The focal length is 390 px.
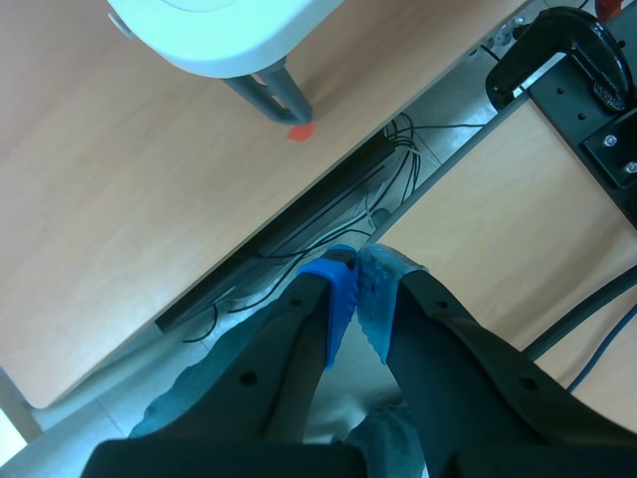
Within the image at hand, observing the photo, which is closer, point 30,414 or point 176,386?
point 30,414

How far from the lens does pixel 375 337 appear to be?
0.119m

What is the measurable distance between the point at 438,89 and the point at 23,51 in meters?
0.906

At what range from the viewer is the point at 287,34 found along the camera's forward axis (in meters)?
0.199

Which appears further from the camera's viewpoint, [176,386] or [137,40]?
[176,386]

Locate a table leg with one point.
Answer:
[272,92]

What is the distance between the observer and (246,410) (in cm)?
6.1

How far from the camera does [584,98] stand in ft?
1.145

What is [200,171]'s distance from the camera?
1.470 ft

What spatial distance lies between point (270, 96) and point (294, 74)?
0.336 ft

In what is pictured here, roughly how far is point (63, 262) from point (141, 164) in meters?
0.164

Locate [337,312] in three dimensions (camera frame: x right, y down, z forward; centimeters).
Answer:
(0.5, 1.9, 11.2)

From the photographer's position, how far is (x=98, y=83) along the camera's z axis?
460 mm

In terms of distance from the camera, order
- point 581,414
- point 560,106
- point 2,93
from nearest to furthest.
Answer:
point 581,414
point 560,106
point 2,93

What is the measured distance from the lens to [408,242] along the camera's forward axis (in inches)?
15.58

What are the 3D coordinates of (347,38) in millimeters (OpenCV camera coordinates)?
(27, -215, 401)

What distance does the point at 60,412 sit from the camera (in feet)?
1.836

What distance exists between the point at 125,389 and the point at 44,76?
3.844 ft
